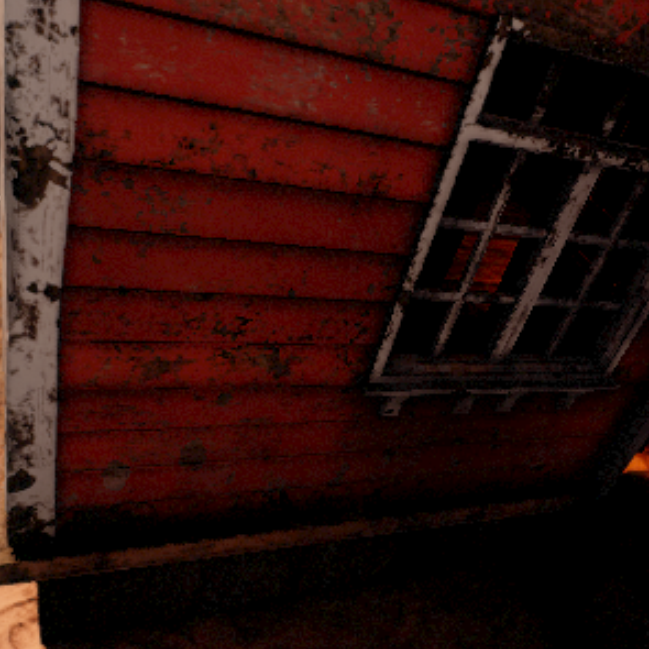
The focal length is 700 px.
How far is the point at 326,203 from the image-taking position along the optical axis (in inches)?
97.3

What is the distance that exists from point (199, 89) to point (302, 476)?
1.81 metres

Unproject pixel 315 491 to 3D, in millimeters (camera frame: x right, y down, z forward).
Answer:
(-30, 824, 3389)

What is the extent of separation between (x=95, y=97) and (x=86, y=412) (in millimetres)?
1145

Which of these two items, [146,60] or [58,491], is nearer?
[146,60]

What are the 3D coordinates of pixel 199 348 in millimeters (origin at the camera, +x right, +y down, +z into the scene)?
(-448, 102, 2667)

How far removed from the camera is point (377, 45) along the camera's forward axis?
2.19 metres

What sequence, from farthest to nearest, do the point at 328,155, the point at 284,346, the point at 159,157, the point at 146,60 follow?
the point at 284,346 → the point at 328,155 → the point at 159,157 → the point at 146,60

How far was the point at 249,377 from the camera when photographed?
2.81 m

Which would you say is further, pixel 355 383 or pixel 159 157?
pixel 355 383

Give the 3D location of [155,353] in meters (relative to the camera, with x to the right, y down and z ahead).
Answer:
(-0.59, 0.12, 2.62)

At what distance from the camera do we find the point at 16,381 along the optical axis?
2.48 metres

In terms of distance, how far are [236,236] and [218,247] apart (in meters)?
0.07

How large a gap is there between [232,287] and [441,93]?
959 mm

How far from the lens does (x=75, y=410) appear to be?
265cm

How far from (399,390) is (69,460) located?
133 cm

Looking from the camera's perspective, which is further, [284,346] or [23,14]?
[284,346]

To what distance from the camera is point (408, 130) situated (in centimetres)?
239

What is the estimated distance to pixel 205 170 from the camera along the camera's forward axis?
88.9 inches

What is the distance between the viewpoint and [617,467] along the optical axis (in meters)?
3.98

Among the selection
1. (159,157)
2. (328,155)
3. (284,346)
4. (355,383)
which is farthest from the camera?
(355,383)

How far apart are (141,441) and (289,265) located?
938 mm

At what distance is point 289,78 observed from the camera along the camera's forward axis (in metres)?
2.18
